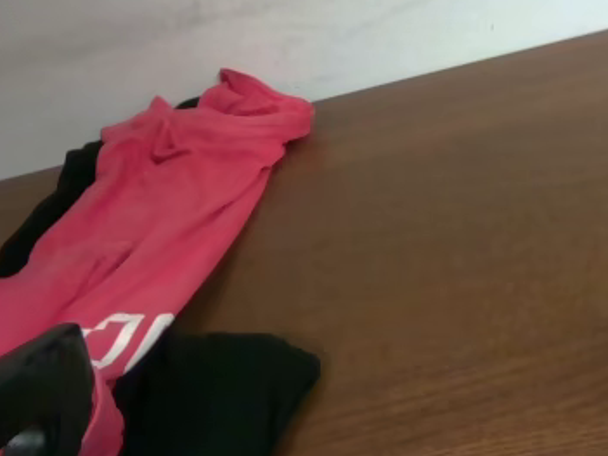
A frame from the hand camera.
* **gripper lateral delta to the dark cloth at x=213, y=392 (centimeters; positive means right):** -8
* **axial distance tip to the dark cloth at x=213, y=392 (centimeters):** 14
